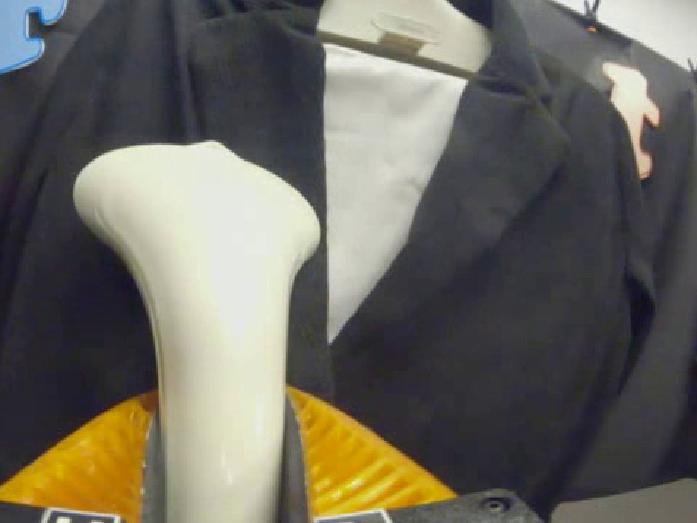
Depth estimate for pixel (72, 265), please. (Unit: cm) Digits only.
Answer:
19.4
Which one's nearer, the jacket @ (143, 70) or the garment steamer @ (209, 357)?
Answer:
garment steamer
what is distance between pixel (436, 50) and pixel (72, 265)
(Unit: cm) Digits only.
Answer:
26.1
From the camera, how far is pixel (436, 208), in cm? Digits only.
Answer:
22.5
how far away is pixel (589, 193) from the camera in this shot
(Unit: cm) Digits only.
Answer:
28.5
